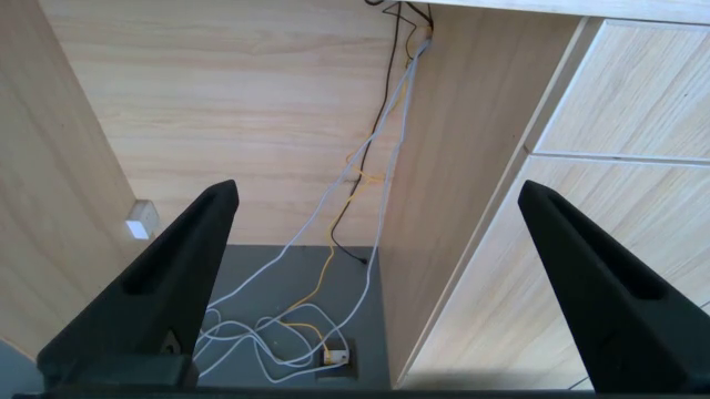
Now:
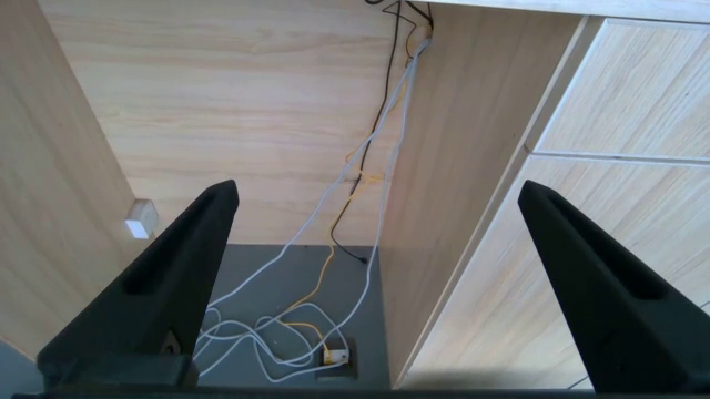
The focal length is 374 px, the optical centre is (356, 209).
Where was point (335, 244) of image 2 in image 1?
[335, 244]
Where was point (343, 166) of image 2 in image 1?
[343, 167]
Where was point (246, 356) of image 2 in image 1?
[247, 356]
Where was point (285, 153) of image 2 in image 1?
[285, 154]
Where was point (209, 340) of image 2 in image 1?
[209, 341]
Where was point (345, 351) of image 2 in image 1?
[345, 352]
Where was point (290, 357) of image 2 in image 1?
[290, 357]
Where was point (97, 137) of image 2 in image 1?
[97, 138]
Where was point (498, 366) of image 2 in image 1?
[498, 366]
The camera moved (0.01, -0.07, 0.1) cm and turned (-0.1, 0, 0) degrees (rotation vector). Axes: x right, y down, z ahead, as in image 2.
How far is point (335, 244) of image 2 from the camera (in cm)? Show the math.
Same point in image 1: (335, 244)
Lens distortion: small
Corrected for the turn = (335, 244) rotated by (0.1, 0, 0) degrees = (335, 243)
Shift in y = 243 - 244 = -1 px, too small to triangulate
Depth ≈ 120.4 cm
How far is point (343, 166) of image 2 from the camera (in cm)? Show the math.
Same point in image 1: (343, 167)
Lens distortion: small
Corrected for the turn = (343, 167) rotated by (0.1, 0, 0) degrees = (343, 166)
Shift in x = 343 - 343 = 0 px, too small to triangulate
Depth ≈ 97.7 cm
